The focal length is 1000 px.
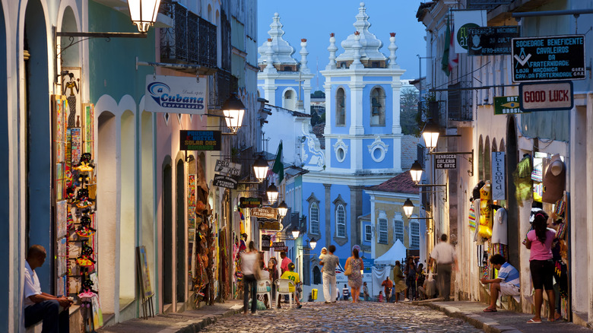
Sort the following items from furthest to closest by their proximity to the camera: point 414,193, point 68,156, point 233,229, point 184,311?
point 414,193 > point 233,229 > point 184,311 > point 68,156

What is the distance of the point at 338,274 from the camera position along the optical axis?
213 ft

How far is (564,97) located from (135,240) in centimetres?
625

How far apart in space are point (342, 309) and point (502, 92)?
18.3 ft

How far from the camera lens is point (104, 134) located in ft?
41.2

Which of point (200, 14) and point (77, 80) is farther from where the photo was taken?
point (200, 14)

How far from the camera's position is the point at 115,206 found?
12.6 m

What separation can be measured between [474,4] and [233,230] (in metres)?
12.6

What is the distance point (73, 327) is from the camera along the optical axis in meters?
10.1

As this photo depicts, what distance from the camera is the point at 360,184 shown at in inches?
3009

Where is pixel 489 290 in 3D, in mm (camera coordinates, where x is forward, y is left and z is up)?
(19094, -3662, -2362)

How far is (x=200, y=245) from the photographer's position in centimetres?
1978

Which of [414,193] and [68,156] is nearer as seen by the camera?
[68,156]

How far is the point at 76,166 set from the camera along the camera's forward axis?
10352 mm

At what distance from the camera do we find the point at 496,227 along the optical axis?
17125 mm

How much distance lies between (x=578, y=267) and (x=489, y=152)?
27.0ft

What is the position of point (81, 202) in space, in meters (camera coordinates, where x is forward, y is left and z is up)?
(10.41, 2.23, -0.37)

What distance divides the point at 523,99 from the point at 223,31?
14750 mm

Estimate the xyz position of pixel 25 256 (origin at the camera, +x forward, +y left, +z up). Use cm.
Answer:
(926, 250, -83)

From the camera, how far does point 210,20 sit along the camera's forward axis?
22.5 m

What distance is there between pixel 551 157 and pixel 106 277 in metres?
5.99

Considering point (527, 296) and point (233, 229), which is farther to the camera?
point (233, 229)

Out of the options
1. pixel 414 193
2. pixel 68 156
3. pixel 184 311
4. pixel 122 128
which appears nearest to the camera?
pixel 68 156
